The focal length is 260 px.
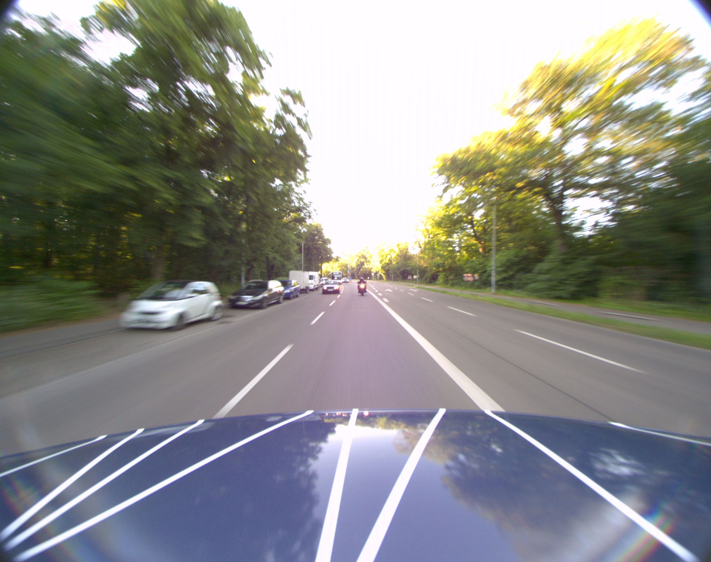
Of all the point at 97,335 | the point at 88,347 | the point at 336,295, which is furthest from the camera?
the point at 336,295

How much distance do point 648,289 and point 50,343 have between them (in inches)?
866

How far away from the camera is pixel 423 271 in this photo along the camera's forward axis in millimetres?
50401

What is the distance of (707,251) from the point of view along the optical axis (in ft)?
28.7

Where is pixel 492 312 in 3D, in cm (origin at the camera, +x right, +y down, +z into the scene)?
(656, 149, 1230)

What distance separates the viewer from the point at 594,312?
39.4 feet

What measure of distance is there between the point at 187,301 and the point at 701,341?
14.2 metres

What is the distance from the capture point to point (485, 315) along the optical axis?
11181mm

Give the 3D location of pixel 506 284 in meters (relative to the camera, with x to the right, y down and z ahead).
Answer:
(12.84, 0.28, 21.78)

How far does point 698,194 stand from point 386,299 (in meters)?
14.7

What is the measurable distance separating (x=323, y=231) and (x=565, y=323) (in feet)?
185

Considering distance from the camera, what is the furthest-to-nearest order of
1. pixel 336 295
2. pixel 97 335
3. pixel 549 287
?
pixel 336 295 > pixel 549 287 > pixel 97 335

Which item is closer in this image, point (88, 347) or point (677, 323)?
point (88, 347)

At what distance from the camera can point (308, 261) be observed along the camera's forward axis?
6249 centimetres

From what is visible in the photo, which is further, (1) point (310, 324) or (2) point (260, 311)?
(2) point (260, 311)

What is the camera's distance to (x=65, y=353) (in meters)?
5.99

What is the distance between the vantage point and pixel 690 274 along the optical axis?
11160mm

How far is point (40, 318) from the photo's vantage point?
25.7ft

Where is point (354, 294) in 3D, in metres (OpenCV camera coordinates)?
(-0.05, 1.30, 25.32)

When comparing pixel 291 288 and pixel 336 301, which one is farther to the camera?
pixel 291 288

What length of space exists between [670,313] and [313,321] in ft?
47.6

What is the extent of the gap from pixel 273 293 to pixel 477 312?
36.0 feet

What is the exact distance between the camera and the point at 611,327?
808cm
